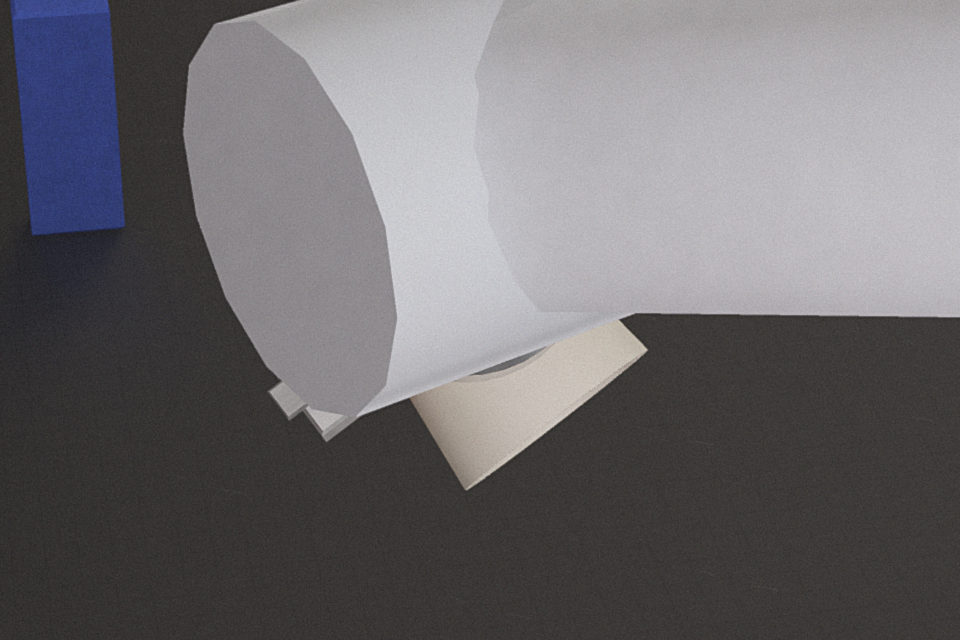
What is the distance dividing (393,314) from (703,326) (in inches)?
85.58

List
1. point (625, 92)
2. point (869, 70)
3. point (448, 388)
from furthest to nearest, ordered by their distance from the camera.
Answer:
point (448, 388)
point (625, 92)
point (869, 70)

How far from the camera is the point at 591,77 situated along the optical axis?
47.9 cm

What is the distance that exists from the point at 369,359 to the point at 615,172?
65 millimetres

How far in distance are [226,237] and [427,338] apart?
0.06m

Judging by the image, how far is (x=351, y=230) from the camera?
0.50 meters

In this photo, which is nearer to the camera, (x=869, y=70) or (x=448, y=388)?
(x=869, y=70)

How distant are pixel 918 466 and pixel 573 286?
200.7cm

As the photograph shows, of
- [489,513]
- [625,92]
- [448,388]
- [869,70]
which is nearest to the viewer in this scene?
[869,70]

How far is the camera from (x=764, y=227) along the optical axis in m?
0.45

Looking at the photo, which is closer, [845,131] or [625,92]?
[845,131]

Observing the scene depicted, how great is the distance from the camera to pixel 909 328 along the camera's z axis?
8.712 ft

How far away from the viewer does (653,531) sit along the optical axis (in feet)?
7.80

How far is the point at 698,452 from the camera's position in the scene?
97.50 inches

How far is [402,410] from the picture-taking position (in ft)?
8.29

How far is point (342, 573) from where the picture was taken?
7.616 ft

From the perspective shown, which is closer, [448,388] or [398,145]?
[398,145]

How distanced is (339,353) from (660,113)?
89mm

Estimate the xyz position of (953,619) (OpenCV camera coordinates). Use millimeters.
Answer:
(401, 254, 2279)

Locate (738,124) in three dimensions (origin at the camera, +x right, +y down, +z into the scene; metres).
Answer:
(0.043, -0.033, 0.452)

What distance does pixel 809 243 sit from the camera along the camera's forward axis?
0.45 m

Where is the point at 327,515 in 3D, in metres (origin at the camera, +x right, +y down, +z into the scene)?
(-0.136, 0.174, 2.390)

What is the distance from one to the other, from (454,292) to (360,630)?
1.78m
